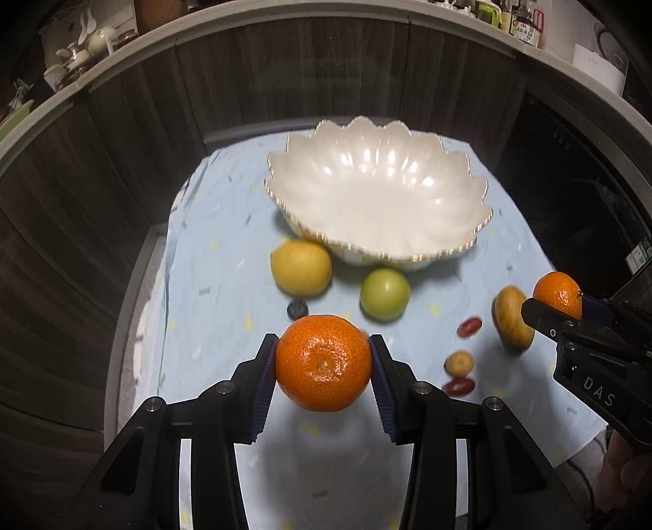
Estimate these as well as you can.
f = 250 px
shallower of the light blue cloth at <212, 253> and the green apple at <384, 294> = green apple
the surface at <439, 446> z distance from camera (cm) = 4.7
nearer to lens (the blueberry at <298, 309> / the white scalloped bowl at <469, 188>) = blueberry
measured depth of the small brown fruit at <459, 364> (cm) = 19.7
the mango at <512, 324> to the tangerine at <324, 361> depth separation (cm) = 11.2
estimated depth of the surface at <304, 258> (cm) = 22.6
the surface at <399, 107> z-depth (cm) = 56.5
